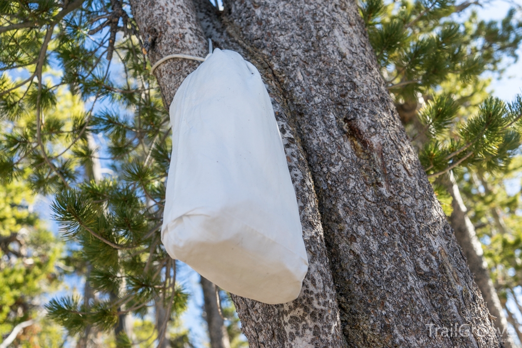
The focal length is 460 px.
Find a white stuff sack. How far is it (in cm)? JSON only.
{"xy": [232, 184], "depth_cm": 61.1}
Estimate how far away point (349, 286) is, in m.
0.746
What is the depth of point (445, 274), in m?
0.747
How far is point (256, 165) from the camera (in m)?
0.653
